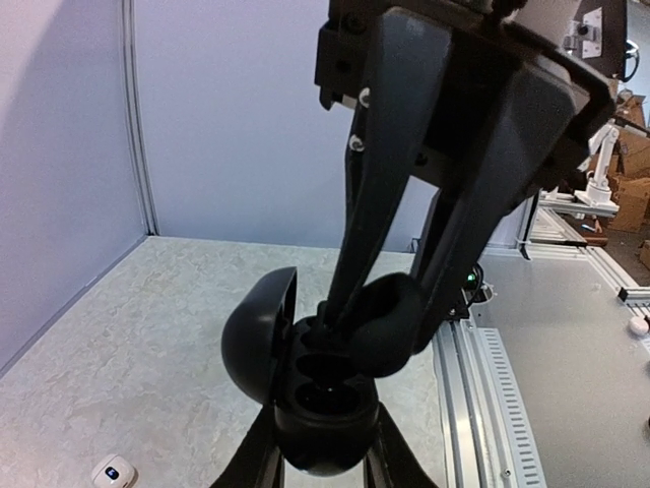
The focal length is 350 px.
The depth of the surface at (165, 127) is 0.81 meters.
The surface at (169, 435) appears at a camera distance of 0.36 meters.
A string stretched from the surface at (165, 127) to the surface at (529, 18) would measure 0.90 meters.
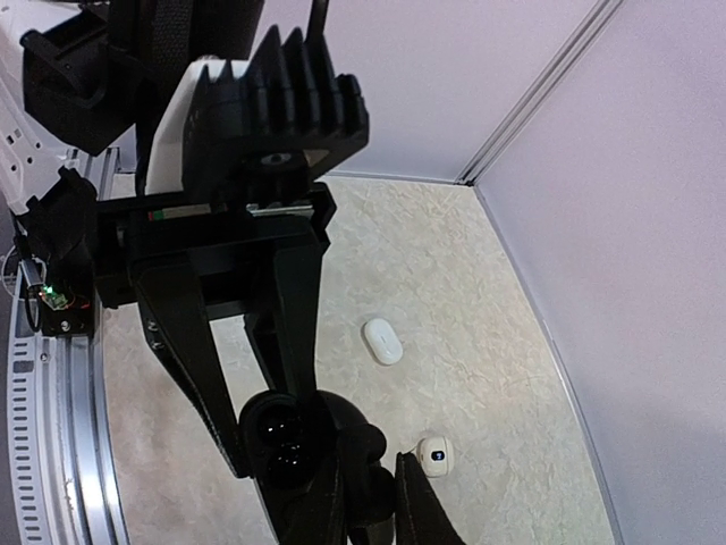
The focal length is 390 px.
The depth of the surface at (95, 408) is 0.34 meters.
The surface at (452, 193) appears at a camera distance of 0.78 meters.
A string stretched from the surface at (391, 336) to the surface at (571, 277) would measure 0.38 meters.
